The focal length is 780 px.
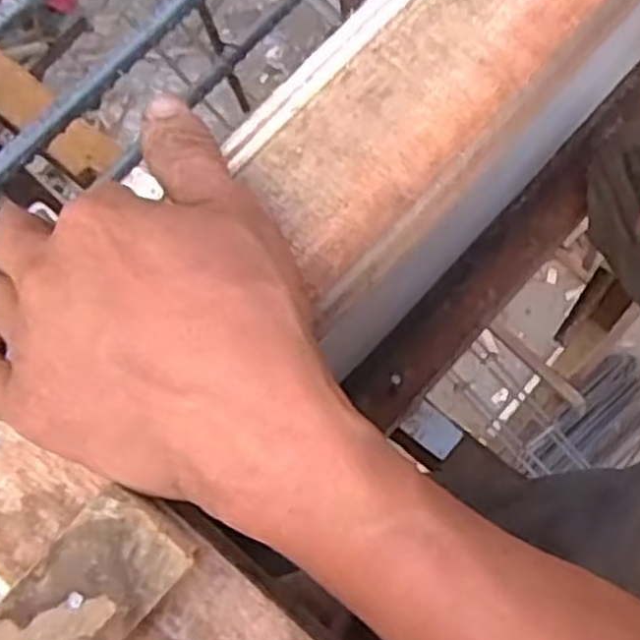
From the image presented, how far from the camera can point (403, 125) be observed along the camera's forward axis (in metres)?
0.308

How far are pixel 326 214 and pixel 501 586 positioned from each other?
0.490ft

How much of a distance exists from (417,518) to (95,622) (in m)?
0.108

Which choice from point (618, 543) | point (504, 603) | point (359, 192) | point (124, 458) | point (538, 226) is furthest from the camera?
point (538, 226)

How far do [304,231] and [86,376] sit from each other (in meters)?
0.097

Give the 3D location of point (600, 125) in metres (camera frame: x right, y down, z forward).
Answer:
(0.246, -0.167, 0.681)

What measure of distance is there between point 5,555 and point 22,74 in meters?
0.658

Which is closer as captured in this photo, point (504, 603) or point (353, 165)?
point (504, 603)

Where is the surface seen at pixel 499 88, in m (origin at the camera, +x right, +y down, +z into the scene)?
(0.070, -0.088, 0.308)

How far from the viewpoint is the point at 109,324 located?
0.248 m

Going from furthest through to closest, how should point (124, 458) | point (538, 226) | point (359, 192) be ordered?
1. point (538, 226)
2. point (359, 192)
3. point (124, 458)

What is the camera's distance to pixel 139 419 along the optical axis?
24.8 cm

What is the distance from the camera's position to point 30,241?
26.9 cm

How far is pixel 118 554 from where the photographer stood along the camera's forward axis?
252 millimetres

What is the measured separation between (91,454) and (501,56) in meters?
0.212

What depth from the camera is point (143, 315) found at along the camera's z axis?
0.245m

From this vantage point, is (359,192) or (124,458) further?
(359,192)

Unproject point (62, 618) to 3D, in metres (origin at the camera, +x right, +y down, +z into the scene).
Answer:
(-0.081, 0.096, 0.251)

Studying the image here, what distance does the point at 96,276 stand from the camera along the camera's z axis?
0.249 m

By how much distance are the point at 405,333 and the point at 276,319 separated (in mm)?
429

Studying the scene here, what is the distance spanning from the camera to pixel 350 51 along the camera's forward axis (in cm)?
32.1

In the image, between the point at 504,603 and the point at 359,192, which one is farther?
the point at 359,192

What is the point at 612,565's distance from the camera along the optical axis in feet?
1.406
